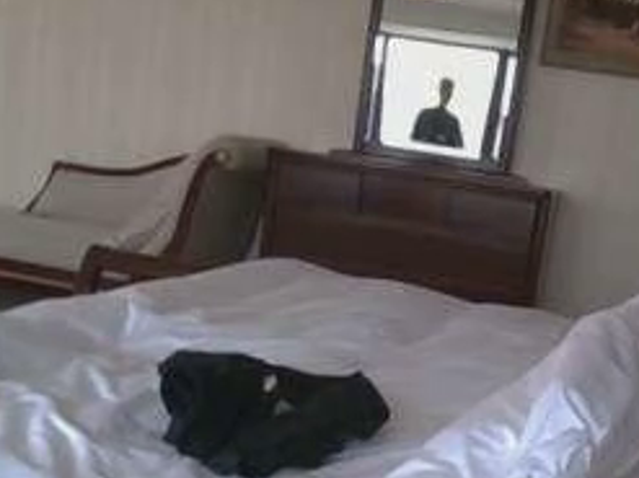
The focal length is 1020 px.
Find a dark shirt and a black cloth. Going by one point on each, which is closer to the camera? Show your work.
Dark shirt: pixel (441, 130), depth ≈ 433.6 cm
Black cloth: pixel (254, 419), depth ≈ 120.5 cm
Comparison: 120.5 < 433.6
Closer: black cloth
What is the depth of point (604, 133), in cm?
425.9
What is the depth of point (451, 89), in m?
4.298
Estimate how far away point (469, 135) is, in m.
4.322
